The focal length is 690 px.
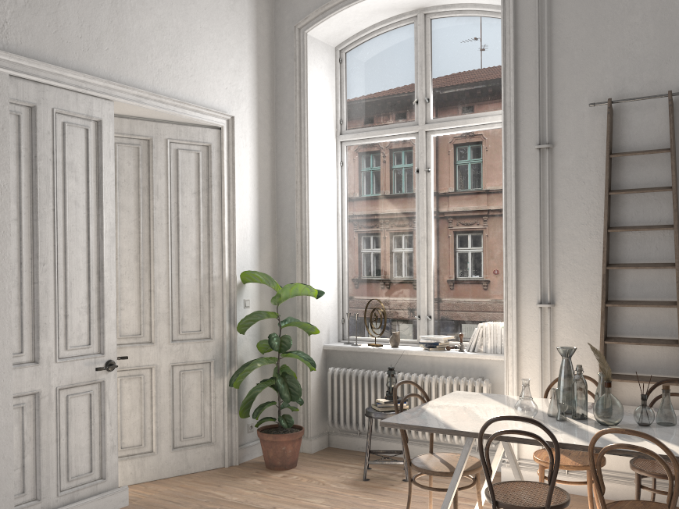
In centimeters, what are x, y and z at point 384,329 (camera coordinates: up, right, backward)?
(-65, 40, -604)

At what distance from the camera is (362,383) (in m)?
6.02

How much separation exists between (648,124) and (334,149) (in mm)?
2848

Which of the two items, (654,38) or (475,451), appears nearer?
(654,38)

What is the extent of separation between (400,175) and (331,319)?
1.48 meters

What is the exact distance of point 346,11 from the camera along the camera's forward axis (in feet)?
19.8

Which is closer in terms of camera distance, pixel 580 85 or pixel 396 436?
pixel 580 85

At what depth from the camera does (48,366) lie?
4.39 meters

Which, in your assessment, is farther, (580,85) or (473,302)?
(473,302)

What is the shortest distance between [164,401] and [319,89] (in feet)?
10.0

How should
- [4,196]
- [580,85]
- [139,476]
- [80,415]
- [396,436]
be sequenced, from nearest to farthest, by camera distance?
[4,196] < [80,415] < [580,85] < [139,476] < [396,436]

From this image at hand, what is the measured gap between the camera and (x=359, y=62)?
21.4 ft

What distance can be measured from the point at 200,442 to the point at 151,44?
3112mm

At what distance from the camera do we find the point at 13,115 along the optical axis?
168 inches

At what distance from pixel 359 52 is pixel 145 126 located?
2.19 m

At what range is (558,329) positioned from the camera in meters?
4.99

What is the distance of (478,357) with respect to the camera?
18.1ft

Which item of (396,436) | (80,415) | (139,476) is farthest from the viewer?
(396,436)

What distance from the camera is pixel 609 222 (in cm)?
479

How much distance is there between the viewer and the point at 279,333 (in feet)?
20.8

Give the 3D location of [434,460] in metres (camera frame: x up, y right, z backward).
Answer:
(-1.27, 0.59, -4.23)

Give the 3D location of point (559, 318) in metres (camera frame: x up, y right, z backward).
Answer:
(-0.47, 1.60, -4.98)

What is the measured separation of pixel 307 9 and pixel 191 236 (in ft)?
7.53
